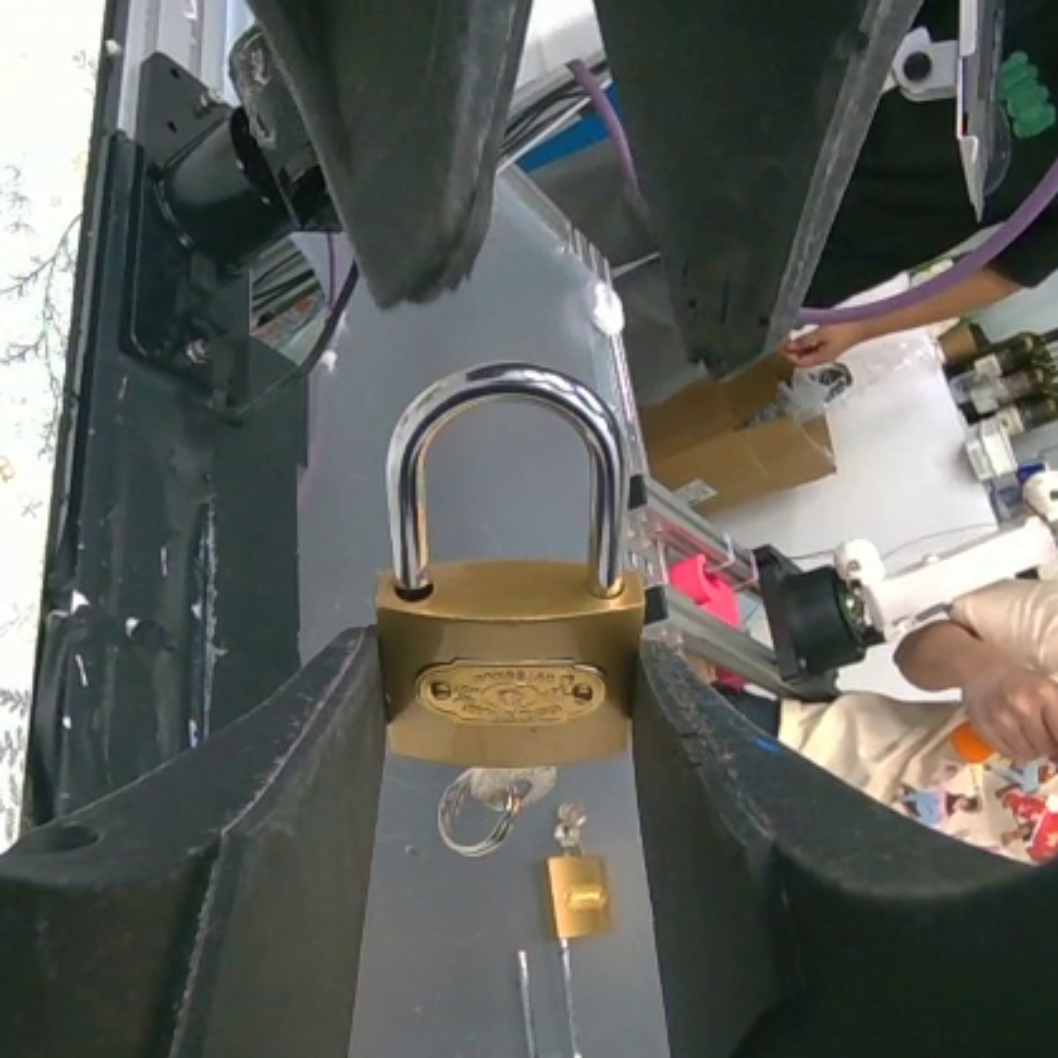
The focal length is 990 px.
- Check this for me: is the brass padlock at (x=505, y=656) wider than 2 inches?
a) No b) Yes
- a
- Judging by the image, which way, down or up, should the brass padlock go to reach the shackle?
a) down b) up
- b
